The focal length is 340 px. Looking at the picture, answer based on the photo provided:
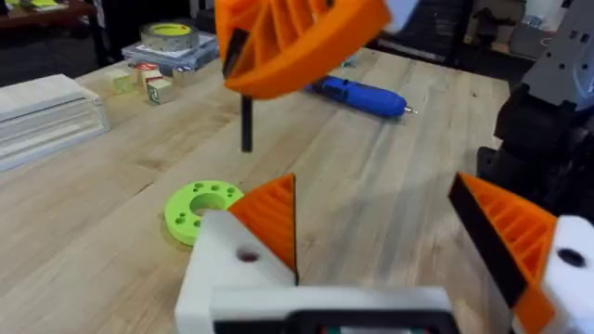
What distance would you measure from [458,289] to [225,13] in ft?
1.101

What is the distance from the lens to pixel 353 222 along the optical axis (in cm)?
39.8

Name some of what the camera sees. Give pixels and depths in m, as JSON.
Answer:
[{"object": "screw", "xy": [247, 121], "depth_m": 0.142}, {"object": "tape roll", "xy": [171, 37], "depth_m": 0.657}]

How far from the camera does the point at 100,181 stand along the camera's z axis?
1.343 ft

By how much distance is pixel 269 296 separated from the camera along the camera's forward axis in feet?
0.348

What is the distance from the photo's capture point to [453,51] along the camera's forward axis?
1478mm

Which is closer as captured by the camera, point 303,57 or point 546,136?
point 303,57

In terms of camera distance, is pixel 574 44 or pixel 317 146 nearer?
pixel 574 44

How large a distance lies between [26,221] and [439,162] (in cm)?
53.1

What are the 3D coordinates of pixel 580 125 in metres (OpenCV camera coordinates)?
(0.315, -0.049, 0.372)

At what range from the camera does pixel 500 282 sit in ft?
0.505

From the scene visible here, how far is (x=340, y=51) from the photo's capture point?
0.343 feet

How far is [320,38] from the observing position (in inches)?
3.93

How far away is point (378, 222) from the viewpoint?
1.322 feet

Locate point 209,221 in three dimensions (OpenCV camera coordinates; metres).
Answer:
(-0.037, 0.022, 0.148)

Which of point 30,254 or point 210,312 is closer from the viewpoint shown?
point 210,312

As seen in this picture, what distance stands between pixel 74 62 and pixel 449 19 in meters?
2.747

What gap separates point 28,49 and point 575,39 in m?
3.623
